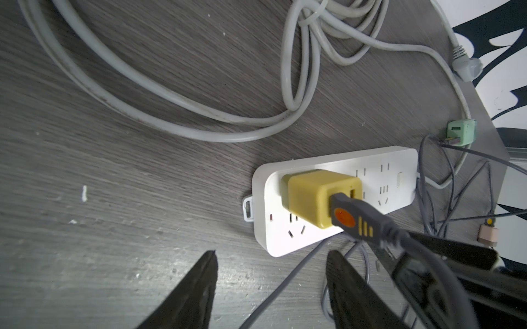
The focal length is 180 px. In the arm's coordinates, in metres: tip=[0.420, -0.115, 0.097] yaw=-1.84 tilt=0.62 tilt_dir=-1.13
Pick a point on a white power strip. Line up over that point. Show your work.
White power strip: at (394, 171)
Going straight down, the gripper lands at: (227, 213)
Gap right in the picture ≈ 0.195 m
Gap up in the picture ≈ 0.025 m
Picture right, in the arm's axes = (cos(yaw), sin(yaw)) = (cos(-1.84), sin(-1.84)) = (-0.266, -0.964)
Picture up, in the arm's axes = (-sin(yaw), cos(yaw)) = (0.964, -0.266)
Move = gap right × picture right + gap up × picture up = 0.195 × (-0.266, -0.964) + 0.025 × (0.964, -0.266) = (-0.028, -0.195) m
Goal = tip + move = (0.420, -0.115) + (-0.028, -0.195) = (0.392, -0.310) m
Length of the move = √((-0.028)² + (-0.195)²) = 0.197 m
Lined up to begin with (within 0.02 m)? 0.197 ≥ 0.02, so no
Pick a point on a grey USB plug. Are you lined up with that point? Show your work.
Grey USB plug: at (356, 219)
Going straight down, the gripper lands at: (227, 213)
Gap right in the picture ≈ 0.047 m
Gap up in the picture ≈ 0.018 m, ignoring height (the point only appears below the landing spot because of the viewpoint)
Picture right, in the arm's axes = (cos(yaw), sin(yaw)) = (cos(-1.84), sin(-1.84)) = (-0.266, -0.964)
Picture up, in the arm's axes = (-sin(yaw), cos(yaw)) = (0.964, -0.266)
Move = gap right × picture right + gap up × picture up = 0.047 × (-0.266, -0.964) + 0.018 × (0.964, -0.266) = (0.005, -0.050) m
Goal = tip + move = (0.420, -0.115) + (0.005, -0.050) = (0.425, -0.165) m
Length of the move = √(0.005² + (-0.050)²) = 0.050 m
Lined up (within 0.02 m)? 0.050 ≥ 0.02, so no
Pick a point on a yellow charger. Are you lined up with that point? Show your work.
Yellow charger: at (316, 196)
Going straight down, the gripper lands at: (227, 213)
Gap right in the picture ≈ 0.036 m
Gap up in the picture ≈ 0.026 m
Picture right, in the arm's axes = (cos(yaw), sin(yaw)) = (cos(-1.84), sin(-1.84)) = (-0.266, -0.964)
Picture up, in the arm's axes = (-sin(yaw), cos(yaw)) = (0.964, -0.266)
Move = gap right × picture right + gap up × picture up = 0.036 × (-0.266, -0.964) + 0.026 × (0.964, -0.266) = (0.015, -0.042) m
Goal = tip + move = (0.420, -0.115) + (0.015, -0.042) = (0.435, -0.157) m
Length of the move = √(0.015² + (-0.042)²) = 0.045 m
Lined up (within 0.02 m)? 0.045 ≥ 0.02, so no
